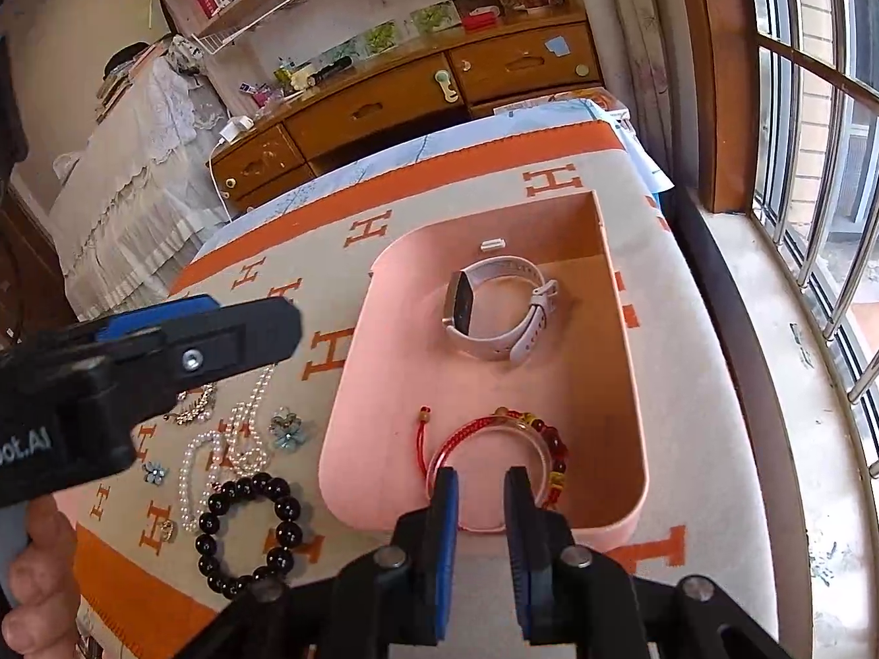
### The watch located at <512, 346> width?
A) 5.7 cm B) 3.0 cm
A)

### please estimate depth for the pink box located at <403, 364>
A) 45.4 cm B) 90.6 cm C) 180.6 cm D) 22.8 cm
D)

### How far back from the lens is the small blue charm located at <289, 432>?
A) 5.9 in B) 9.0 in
B)

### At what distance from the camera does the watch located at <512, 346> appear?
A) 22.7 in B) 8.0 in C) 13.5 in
B)

